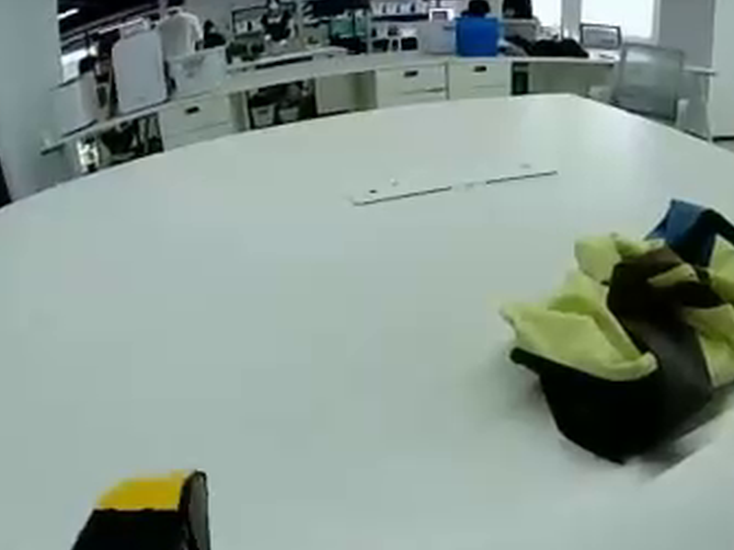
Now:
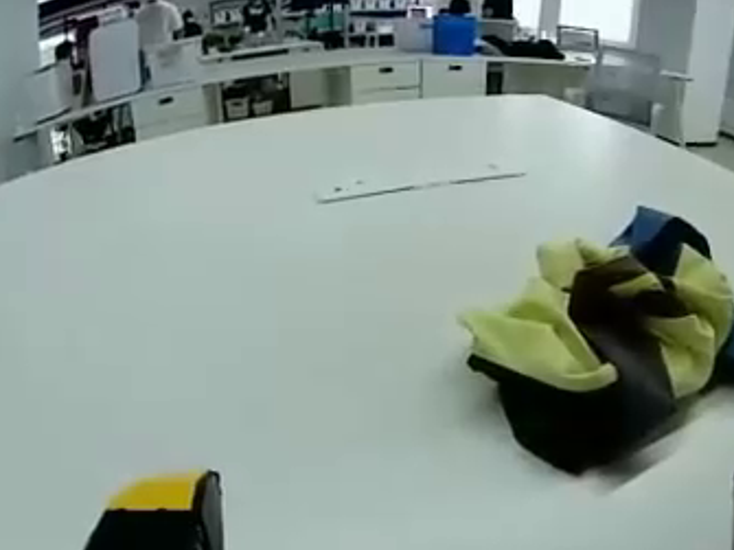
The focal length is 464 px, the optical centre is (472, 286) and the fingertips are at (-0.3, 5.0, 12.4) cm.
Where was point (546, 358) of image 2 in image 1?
[588, 349]
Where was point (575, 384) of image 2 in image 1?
[616, 374]
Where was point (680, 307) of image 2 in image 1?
[715, 298]
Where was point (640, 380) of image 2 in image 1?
[679, 369]
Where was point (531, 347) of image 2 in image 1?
[572, 339]
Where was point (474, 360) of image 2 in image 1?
[517, 353]
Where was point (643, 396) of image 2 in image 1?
[682, 385]
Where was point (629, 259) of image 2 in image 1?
[665, 251]
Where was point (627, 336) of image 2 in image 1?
[666, 326]
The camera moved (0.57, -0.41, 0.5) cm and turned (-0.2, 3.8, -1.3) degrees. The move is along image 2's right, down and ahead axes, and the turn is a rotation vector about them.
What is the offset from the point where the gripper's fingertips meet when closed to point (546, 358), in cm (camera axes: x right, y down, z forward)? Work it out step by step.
Same point in image 1: (588, 349)
Lens distortion: small
With the camera's turn undone = (588, 349) rotated by (0.2, -3.8, 1.3) degrees = (554, 349)
Shift in y = 349 − 358 = -9 px, too small to triangulate
Depth by eye ≈ 25.7 cm
Right of the camera = (x − centre x) × depth ÷ focal length = (546 − 472) × 25.7 ÷ 464 = 4.1 cm
Down from the camera = (y − centre y) × depth ÷ focal length = (358 − 286) × 25.7 ÷ 464 = 4.0 cm
Offset = (right, down, depth) − fingertips = (4.1, 4.0, 25.7) − (-0.3, 5.0, 12.4) = (4.4, -1.0, 13.3) cm
Between the fingers? no
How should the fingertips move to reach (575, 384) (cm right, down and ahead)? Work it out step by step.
Same point in image 1: (616, 374)
Lens distortion: small
With the camera's turn undone = (616, 374) rotated by (0.2, -3.8, 1.3) degrees = (581, 374)
Shift in y = 374 − 384 = -10 px
Pixels from centre = 374 − 286 = 88 px
Depth = (focal length × move down − pixels from centre × move ahead) ÷ shift = (464 × (-0.41) − 88 × 0.5) ÷ (-10) = (-190.24 − 44) ÷ (-10) = -234.24 ÷ (-10) = 23.4 cm
Right of the camera ≈ 5.4 cm
Down from the camera ≈ 5.1 cm
Offset = (right, down, depth) − fingertips = (5.4, 5.1, 23.4) − (-0.3, 5.0, 12.4) = (5.7, 0.1, 11.0) cm
Between the fingers? no
